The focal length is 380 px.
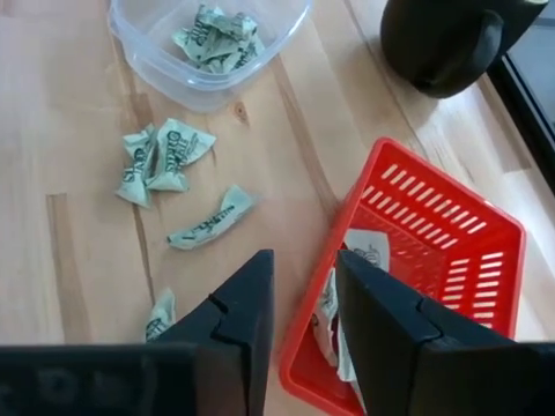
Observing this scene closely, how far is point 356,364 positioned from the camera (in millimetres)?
92

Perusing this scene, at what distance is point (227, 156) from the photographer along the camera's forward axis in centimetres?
25.2

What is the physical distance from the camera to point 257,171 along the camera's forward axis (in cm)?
25.6

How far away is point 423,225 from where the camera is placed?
0.863ft

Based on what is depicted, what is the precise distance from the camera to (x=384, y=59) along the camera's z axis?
34.2 centimetres

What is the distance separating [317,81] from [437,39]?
0.09 meters

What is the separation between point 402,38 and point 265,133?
144mm

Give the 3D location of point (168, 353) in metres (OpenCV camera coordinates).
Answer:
(-0.010, 0.014, 0.035)

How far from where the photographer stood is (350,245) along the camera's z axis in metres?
0.24

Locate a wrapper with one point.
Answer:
(364,251)

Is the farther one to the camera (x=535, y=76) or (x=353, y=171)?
(x=535, y=76)

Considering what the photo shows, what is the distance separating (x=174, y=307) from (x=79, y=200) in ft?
0.27

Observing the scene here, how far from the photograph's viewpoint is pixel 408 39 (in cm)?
29.8

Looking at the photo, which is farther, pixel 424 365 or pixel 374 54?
pixel 374 54

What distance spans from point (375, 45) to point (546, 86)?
2184mm

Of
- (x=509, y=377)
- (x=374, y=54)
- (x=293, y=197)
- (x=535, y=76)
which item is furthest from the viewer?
(x=535, y=76)

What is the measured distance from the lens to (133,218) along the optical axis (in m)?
0.22

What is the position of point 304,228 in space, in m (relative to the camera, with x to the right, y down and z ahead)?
(0.018, 0.013, 0.251)

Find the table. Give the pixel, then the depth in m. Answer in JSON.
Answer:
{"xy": [167, 155], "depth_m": 0.227}

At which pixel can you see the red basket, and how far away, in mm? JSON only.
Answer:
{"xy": [436, 250], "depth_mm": 274}
